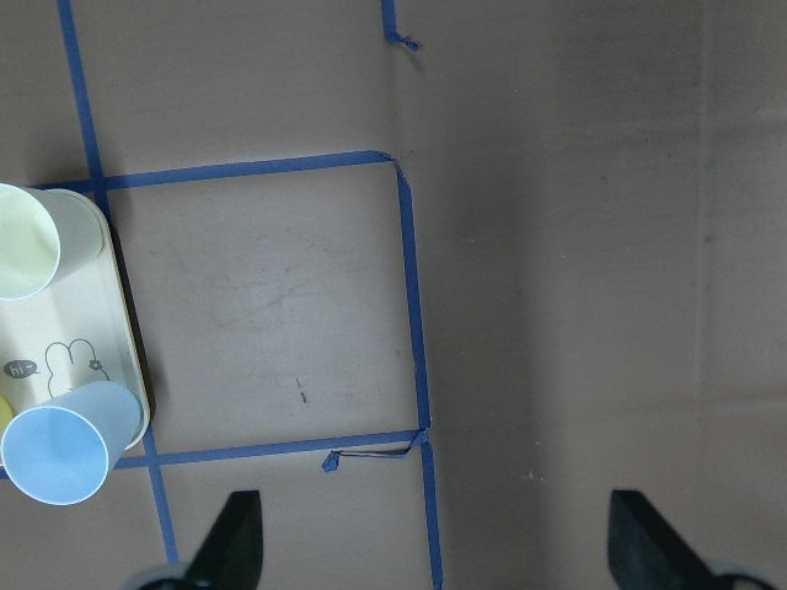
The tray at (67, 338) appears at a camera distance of 475 mm.
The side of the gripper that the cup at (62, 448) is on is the left.
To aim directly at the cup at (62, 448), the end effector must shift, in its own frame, down.
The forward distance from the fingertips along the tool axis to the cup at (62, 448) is 284 mm.
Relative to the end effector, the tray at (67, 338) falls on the left.
